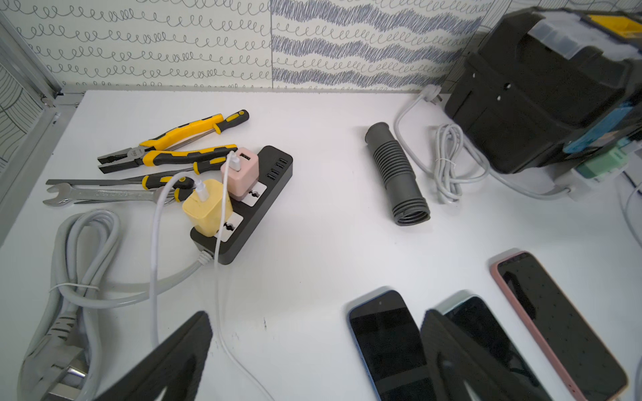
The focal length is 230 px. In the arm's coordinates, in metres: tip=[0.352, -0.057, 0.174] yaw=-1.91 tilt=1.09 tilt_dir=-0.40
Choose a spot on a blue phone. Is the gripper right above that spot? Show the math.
Blue phone: at (385, 340)
Going straight down, the gripper lands at: (298, 347)
Error right in the picture ≈ 0.091 m
Error up in the picture ≈ 0.007 m
Picture right, in the arm's axes = (cos(yaw), sin(yaw)) = (cos(-1.91), sin(-1.91)) = (-0.333, -0.943)
Picture up, in the arm's axes = (-sin(yaw), cos(yaw)) = (0.943, -0.333)
Move = error right * picture right + error up * picture up = 0.091 * (-0.333, -0.943) + 0.007 * (0.943, -0.333) = (-0.024, -0.088) m
Target = tip + move = (0.352, -0.057) + (-0.024, -0.088) = (0.328, -0.145) m
Distance to move = sqrt((-0.024)^2 + (-0.088)^2) = 0.091 m
Lined up (within 0.02 m)? 0.091 >= 0.02, so no
